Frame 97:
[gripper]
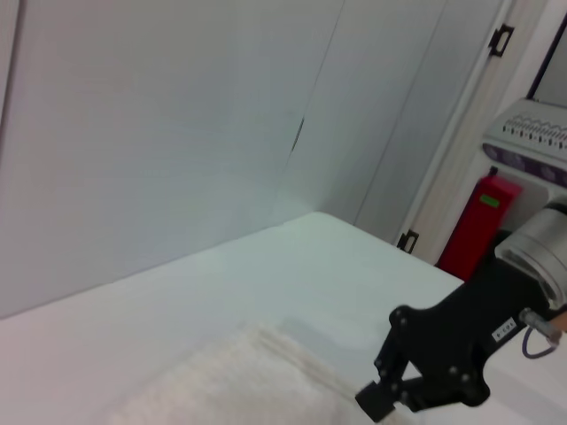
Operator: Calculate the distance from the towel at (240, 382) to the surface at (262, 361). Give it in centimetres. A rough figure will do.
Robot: 4 cm
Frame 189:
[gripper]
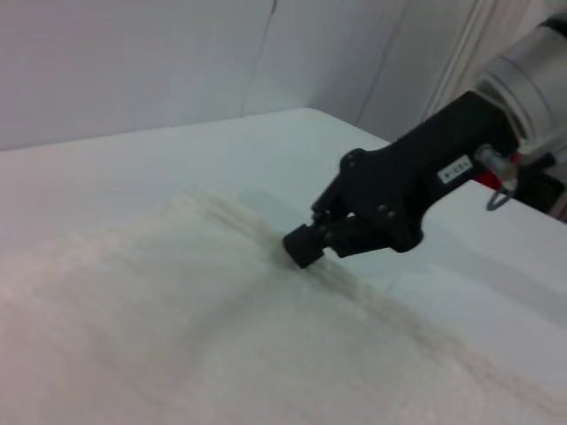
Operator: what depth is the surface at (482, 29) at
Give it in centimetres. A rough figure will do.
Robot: 213 cm
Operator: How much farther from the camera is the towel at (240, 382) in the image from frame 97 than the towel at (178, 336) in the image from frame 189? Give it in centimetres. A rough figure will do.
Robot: 14 cm
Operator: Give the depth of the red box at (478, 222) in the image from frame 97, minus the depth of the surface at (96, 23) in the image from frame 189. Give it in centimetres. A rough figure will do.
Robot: 245 cm
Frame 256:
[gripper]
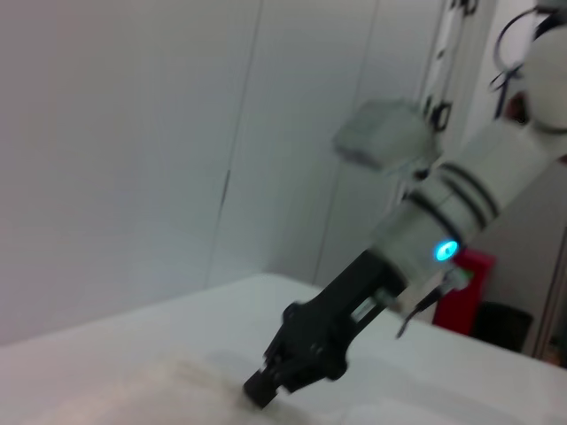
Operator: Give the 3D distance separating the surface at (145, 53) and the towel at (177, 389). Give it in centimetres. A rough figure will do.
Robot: 31 cm
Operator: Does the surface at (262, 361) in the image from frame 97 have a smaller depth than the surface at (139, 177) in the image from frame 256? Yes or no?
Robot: Yes
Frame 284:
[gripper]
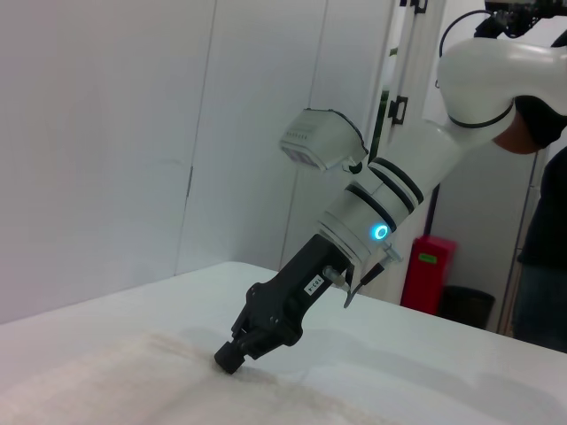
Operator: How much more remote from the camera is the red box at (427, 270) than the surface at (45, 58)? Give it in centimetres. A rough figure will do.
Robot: 245 cm
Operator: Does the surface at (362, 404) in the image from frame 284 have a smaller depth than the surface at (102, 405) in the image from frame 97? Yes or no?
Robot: No
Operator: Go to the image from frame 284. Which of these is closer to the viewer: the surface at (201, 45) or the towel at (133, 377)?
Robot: The towel at (133, 377)
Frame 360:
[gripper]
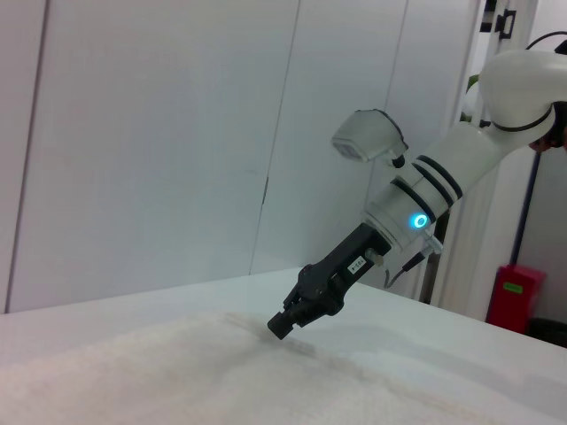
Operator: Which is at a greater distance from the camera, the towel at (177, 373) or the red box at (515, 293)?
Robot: The red box
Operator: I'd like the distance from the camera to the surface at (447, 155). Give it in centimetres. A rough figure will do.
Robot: 50 cm
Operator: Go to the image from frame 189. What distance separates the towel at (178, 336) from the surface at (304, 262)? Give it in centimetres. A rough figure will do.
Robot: 10 cm
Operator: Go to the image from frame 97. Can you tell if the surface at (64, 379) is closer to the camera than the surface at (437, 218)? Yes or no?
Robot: Yes
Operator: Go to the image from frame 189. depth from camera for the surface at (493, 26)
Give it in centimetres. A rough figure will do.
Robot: 212 cm
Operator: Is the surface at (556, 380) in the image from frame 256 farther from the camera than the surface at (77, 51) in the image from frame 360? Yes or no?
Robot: Yes
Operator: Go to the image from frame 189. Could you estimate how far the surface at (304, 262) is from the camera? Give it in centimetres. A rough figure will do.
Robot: 34 cm
